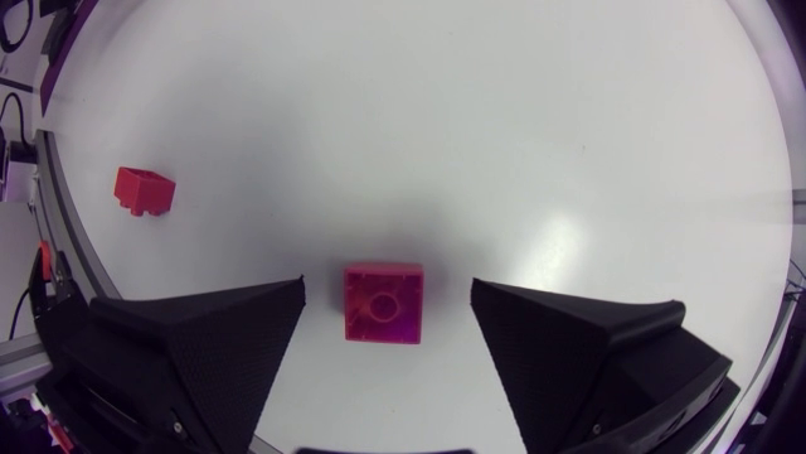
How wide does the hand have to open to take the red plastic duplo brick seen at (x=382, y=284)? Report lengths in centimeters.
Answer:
3 cm
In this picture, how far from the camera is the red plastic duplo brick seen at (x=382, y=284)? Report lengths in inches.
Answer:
4 in
